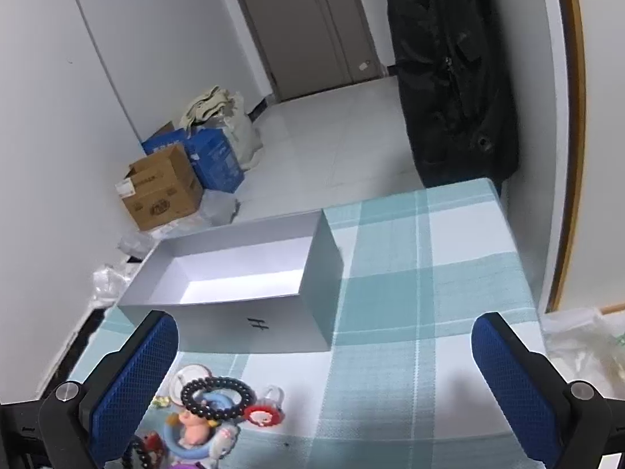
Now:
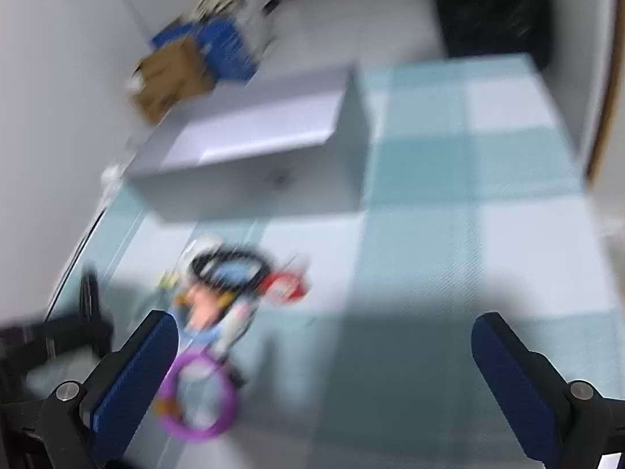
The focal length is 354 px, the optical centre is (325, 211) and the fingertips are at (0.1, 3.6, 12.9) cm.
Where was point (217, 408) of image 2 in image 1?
out of view
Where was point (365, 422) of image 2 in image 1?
out of view
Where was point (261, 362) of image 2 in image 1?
out of view
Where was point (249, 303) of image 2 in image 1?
[232, 428]
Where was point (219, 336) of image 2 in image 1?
[207, 454]
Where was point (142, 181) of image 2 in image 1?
[135, 311]
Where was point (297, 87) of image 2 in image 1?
[273, 229]
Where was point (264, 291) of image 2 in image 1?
[244, 419]
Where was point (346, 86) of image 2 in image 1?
[315, 233]
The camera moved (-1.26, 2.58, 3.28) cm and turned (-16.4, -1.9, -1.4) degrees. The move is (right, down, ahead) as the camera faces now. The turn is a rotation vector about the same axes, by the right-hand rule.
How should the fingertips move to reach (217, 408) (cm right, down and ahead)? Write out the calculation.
Same point in image 1: out of view, so can't triangulate
Depth ≈ 16.9 cm
Right of the camera ≈ -6.0 cm
Down from the camera ≈ 11.0 cm
Offset = (right, down, depth) - fingertips = (-6.0, 11.0, 16.9) - (0.1, 3.6, 12.9) = (-6.1, 7.4, 4.0) cm
Between the fingers? no
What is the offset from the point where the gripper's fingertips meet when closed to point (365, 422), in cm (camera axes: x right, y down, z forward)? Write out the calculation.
Same point in image 1: out of view, so can't triangulate
Depth ≈ 14.5 cm
Right of the camera ≈ 1.9 cm
Down from the camera ≈ 9.9 cm
Offset = (right, down, depth) - fingertips = (1.9, 9.9, 14.5) - (0.1, 3.6, 12.9) = (1.8, 6.3, 1.6) cm
Between the fingers? no
